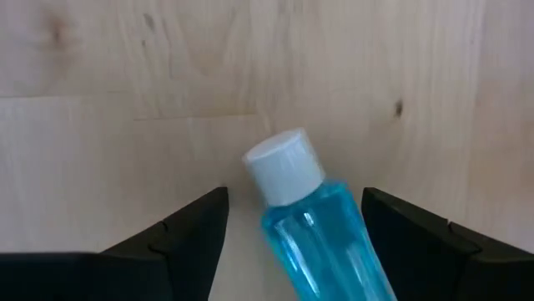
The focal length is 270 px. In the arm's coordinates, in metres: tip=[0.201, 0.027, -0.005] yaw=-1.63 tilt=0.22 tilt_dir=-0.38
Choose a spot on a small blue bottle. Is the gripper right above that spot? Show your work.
Small blue bottle: pixel (312, 221)
Spot straight below the gripper: (294, 197)
Offset right in the picture ≈ 0.005 m
Offset up in the picture ≈ -0.006 m
Picture right, in the arm's axes = (cos(yaw), sin(yaw)) = (cos(-1.63), sin(-1.63)) = (-0.059, -0.998)
Picture up, in the arm's axes = (-sin(yaw), cos(yaw)) = (0.998, -0.059)
Move = offset right × picture right + offset up × picture up = 0.005 × (-0.059, -0.998) + (-0.006) × (0.998, -0.059) = (-0.006, -0.005) m
Goal = tip + move = (0.201, 0.027) + (-0.006, -0.005) = (0.195, 0.022) m
Length of the move = √((-0.006)² + (-0.005)²) = 0.008 m
Lined up (within 0.02 m)? 0.008 < 0.02, so yes
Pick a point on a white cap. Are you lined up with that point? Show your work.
White cap: pixel (280, 161)
Spot straight below the gripper: (294, 197)
Offset right in the picture ≈ -0.008 m
Offset up in the picture ≈ 0.018 m
Picture right, in the arm's axes = (cos(yaw), sin(yaw)) = (cos(-1.63), sin(-1.63)) = (-0.059, -0.998)
Picture up, in the arm's axes = (-sin(yaw), cos(yaw)) = (0.998, -0.059)
Move = offset right × picture right + offset up × picture up = -0.008 × (-0.059, -0.998) + 0.018 × (0.998, -0.059) = (0.018, 0.007) m
Goal = tip + move = (0.201, 0.027) + (0.018, 0.007) = (0.219, 0.034) m
Length of the move = √(0.018² + 0.007²) = 0.019 m
Lined up (within 0.02 m)? 0.019 < 0.02, so yes
